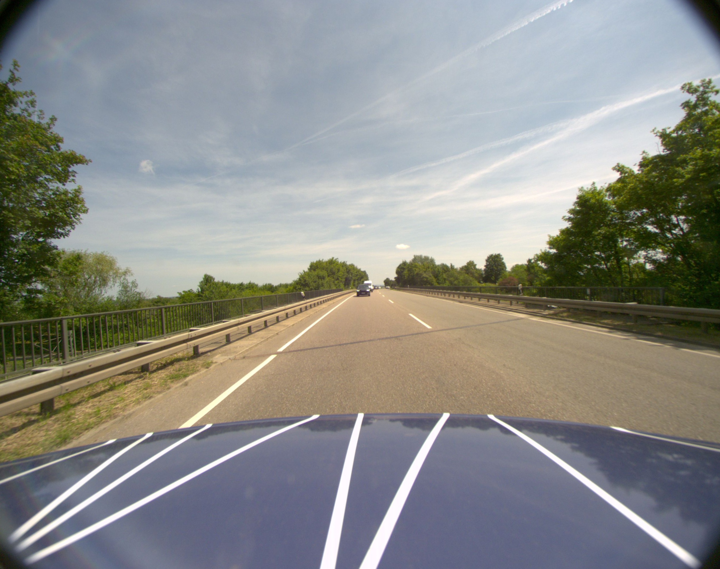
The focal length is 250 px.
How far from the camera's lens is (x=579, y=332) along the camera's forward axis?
334 inches

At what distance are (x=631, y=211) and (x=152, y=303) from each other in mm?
51660

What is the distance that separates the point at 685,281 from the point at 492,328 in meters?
7.91

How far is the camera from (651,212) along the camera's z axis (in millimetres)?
9757

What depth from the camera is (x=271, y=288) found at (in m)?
72.6

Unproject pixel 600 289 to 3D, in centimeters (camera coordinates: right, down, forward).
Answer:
(1186, 10, 1251)

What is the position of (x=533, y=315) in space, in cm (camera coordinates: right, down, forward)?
(843, 137, 1238)

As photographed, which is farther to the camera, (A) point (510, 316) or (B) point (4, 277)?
(A) point (510, 316)

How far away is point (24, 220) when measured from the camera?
18.1 ft

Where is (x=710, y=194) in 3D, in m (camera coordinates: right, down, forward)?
(10.46, -2.79, 7.58)

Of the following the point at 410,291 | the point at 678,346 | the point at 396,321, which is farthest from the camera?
the point at 410,291

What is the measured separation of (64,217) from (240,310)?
21.4 ft

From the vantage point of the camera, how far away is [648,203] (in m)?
9.97

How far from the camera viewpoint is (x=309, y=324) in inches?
444

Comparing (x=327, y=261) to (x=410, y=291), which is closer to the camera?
(x=410, y=291)

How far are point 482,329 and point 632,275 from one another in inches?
429

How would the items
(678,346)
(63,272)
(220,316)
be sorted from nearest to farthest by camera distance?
1. (678,346)
2. (63,272)
3. (220,316)

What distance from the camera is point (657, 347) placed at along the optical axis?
6.24 meters

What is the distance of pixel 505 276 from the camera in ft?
255

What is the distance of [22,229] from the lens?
20.1 feet

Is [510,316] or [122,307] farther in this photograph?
[122,307]

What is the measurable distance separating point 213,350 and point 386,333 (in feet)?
17.9

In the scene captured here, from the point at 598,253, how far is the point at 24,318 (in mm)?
22299
